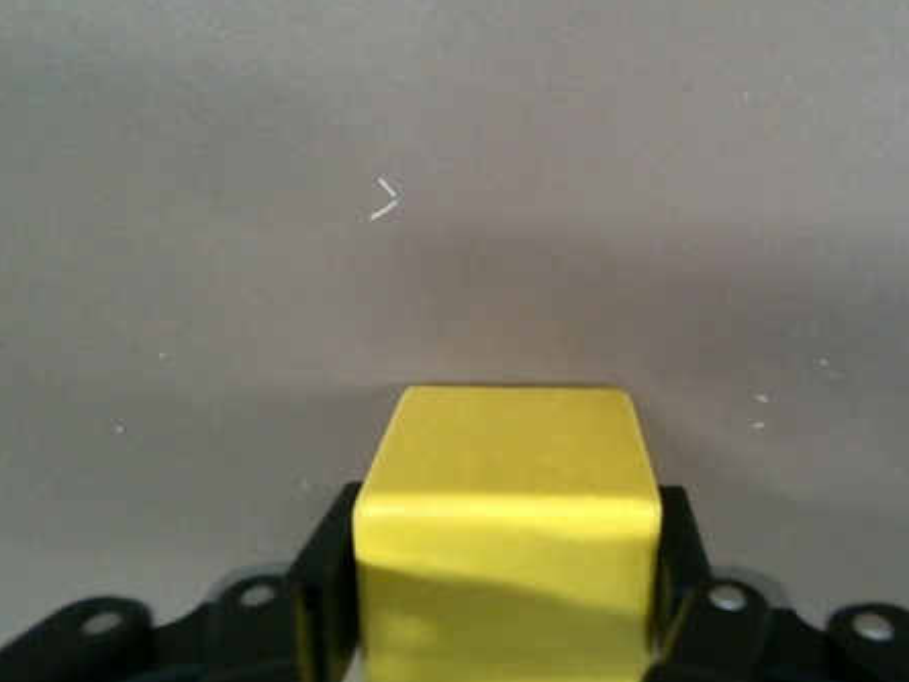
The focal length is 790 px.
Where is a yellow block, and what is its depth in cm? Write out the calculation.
Pixel: (507, 509)
Endpoints: (358, 557), (654, 557)
Span in the image = 654 - 358 = 296 px
True span ≈ 4.8 cm
Depth = focal length * true span / span in the image = 790 * 4.8 / 296 = 12.8 cm
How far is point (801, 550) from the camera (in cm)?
18.0
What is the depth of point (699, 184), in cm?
16.2
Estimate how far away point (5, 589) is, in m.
0.177
